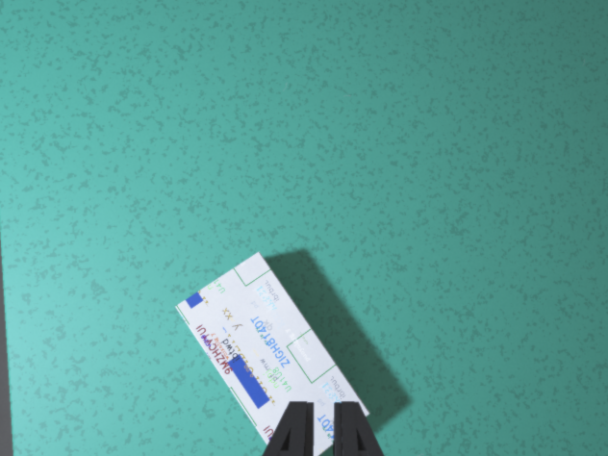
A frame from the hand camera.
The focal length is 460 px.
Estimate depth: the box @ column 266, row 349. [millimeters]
363

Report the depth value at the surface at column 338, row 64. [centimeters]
46.6

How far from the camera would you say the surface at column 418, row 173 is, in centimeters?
45.1

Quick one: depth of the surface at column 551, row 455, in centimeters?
40.7

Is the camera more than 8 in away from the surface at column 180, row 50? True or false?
True

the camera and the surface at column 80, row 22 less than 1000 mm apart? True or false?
True

